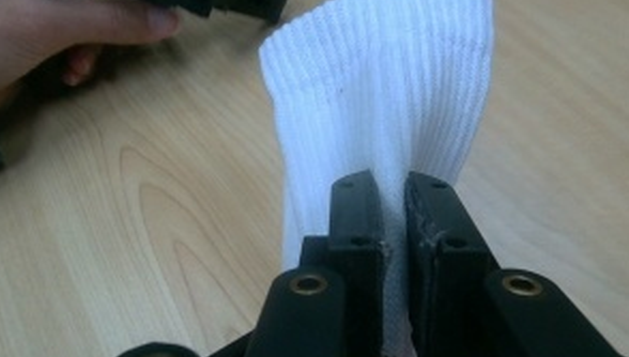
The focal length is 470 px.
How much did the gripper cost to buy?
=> Can't tell from the photo.
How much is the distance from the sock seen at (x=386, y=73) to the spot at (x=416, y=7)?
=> Just about 1.8 cm.
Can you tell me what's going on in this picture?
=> A gripper is pinching a white ribbed sock over a light wood-grain surface, with part of a person's hand visible in the top left corner.
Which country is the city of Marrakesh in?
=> Morocco
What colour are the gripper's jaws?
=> The gripper's jaws are black.
